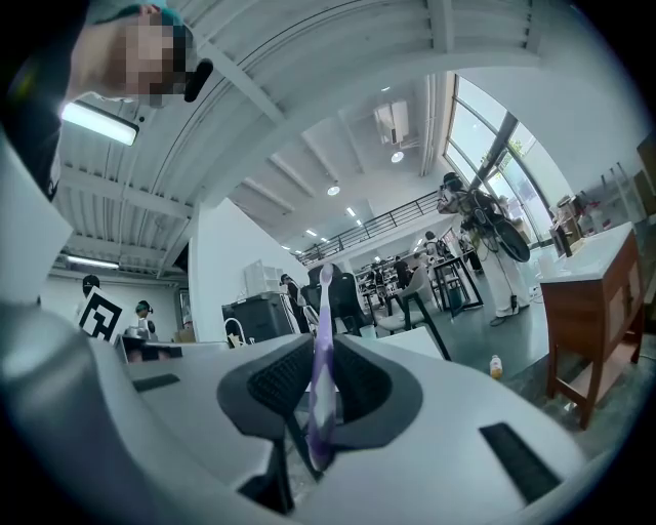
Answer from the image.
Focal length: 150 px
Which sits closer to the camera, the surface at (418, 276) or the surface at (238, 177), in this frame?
The surface at (418, 276).
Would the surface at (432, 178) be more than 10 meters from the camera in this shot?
No.
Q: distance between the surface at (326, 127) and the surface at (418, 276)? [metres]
5.18 meters.
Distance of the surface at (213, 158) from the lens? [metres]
1.37 meters.
